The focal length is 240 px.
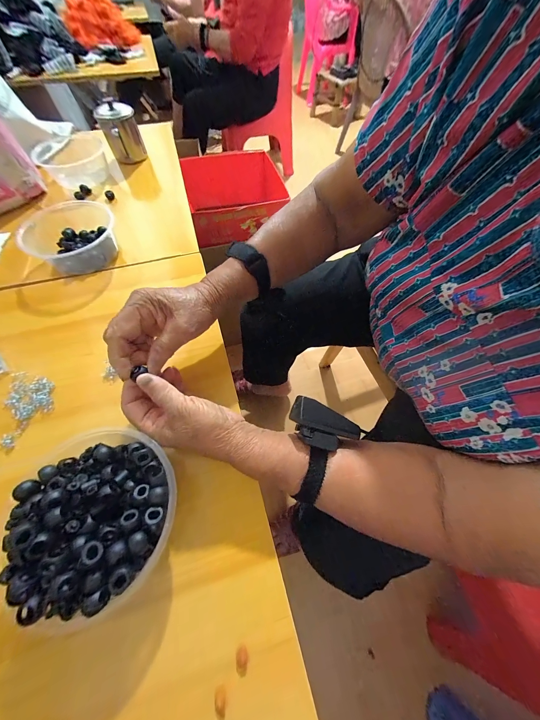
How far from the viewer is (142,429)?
241 mm

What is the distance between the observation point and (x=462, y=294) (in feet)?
0.59

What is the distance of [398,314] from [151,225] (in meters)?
0.77

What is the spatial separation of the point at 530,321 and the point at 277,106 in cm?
187.0

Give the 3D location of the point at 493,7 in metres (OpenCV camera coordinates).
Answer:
(0.110, -0.174, 0.120)

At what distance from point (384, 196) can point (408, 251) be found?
0.197 feet

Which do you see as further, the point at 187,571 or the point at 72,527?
the point at 187,571

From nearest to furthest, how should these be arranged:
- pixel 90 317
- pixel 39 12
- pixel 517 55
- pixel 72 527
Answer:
pixel 517 55, pixel 72 527, pixel 90 317, pixel 39 12

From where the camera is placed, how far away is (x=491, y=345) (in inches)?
7.05

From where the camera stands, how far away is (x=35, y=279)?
0.41 m

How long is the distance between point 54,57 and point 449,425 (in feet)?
5.33

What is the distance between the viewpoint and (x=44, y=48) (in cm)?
85.3

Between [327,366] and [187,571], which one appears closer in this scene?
[187,571]

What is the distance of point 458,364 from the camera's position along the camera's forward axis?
21.0 centimetres

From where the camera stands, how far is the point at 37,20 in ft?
2.75

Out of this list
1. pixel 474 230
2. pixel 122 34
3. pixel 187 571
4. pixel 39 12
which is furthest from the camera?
pixel 122 34

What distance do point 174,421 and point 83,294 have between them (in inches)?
12.49

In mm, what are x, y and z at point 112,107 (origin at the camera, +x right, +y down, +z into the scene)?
(-341, -544, 522)

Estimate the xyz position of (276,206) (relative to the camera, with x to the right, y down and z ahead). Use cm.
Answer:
(2.3, -50.8, 80.2)

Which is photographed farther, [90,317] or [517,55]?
[90,317]

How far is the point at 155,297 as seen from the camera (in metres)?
0.24

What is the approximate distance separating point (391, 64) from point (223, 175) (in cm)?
104.1

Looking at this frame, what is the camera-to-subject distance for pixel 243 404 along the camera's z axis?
2.672ft
